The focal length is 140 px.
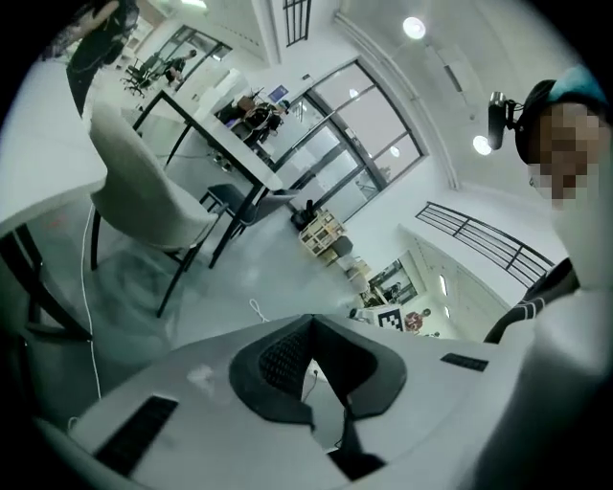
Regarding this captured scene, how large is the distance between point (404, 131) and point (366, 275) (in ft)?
15.48

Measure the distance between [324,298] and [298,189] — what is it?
298.2 centimetres

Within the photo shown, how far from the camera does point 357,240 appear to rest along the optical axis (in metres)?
4.36

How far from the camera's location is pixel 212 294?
82.2 centimetres

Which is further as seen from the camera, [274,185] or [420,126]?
[420,126]

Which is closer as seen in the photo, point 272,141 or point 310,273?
point 310,273

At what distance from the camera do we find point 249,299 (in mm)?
1056

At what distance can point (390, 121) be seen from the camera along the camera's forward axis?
122.43 inches

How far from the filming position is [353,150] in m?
3.47

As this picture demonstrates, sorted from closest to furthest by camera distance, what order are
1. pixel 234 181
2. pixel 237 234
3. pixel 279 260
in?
pixel 237 234 < pixel 279 260 < pixel 234 181

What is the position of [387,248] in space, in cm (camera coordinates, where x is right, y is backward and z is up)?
(260.4, -454.8, -14.4)

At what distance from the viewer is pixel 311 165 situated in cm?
361.1

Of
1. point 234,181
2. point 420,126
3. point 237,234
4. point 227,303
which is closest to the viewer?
point 227,303

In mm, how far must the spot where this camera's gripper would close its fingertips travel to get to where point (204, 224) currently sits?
409

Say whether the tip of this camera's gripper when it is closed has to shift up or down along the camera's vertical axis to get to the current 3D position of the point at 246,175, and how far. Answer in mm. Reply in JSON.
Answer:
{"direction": "up", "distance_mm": 438}

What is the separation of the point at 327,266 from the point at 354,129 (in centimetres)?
370.4

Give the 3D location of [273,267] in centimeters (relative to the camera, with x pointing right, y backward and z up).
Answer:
(-41.9, -163.2, -27.0)

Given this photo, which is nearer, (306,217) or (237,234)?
(237,234)

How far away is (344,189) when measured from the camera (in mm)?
3961

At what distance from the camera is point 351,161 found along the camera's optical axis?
3608 millimetres

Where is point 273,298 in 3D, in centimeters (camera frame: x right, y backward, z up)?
(-33.9, -128.5, -50.5)

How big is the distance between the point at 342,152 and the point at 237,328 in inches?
167.78

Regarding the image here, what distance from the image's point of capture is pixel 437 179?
3564mm

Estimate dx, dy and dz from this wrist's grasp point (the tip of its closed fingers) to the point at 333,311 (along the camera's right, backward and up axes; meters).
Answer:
(0.353, -1.959, -0.971)

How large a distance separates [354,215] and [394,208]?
127.1 cm

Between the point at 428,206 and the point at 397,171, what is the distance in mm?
1534

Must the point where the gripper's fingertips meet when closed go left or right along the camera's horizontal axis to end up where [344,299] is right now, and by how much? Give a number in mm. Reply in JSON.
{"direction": "right", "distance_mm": 689}
